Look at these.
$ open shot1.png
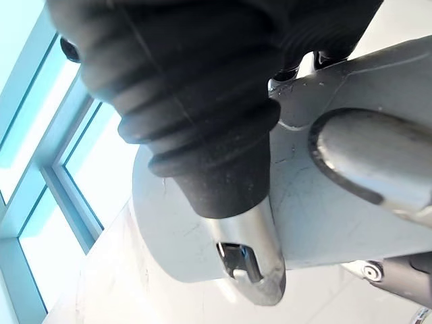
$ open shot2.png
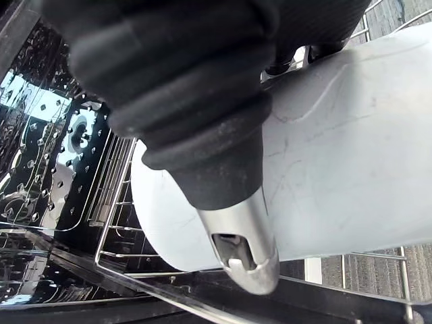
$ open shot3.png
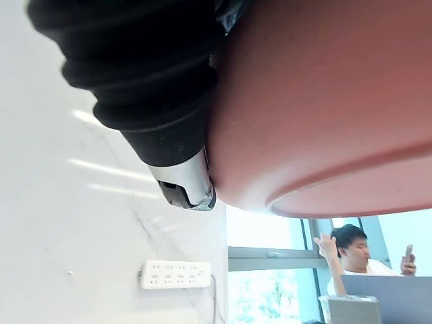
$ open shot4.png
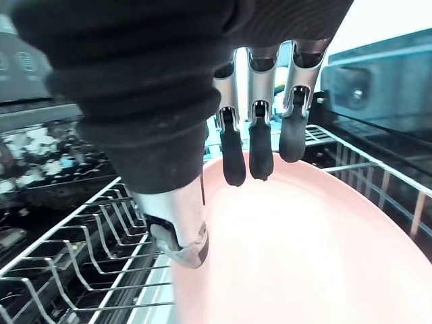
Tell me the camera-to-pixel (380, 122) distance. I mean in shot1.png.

7.0cm

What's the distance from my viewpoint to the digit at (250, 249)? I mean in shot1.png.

7.7cm

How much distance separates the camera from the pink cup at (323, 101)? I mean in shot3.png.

6.3cm

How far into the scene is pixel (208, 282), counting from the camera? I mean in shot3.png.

64.7cm

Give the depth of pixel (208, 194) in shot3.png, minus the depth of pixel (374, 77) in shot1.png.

2.9cm

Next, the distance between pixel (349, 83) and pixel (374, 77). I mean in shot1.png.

0.9cm

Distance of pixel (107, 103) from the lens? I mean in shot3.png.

6.4cm

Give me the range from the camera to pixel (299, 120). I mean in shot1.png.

8.2cm

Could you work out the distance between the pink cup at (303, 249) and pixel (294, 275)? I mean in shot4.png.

2.6cm

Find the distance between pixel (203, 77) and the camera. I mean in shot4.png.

5.3cm

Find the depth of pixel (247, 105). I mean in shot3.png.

6.5cm

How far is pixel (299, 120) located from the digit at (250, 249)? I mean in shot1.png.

5.4cm

